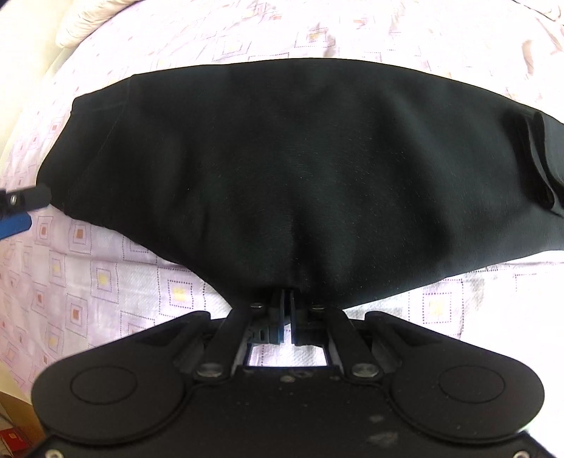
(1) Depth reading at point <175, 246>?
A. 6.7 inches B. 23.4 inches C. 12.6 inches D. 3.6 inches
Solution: A. 6.7 inches
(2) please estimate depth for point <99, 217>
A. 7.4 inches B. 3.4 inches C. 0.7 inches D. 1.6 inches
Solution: A. 7.4 inches
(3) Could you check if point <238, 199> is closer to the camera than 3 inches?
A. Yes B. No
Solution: B. No
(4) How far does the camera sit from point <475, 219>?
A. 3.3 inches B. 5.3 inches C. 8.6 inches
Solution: B. 5.3 inches
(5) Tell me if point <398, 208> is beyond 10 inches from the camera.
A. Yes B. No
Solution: B. No
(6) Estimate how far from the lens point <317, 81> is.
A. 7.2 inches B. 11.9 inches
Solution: A. 7.2 inches
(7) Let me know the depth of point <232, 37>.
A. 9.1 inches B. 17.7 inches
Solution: A. 9.1 inches
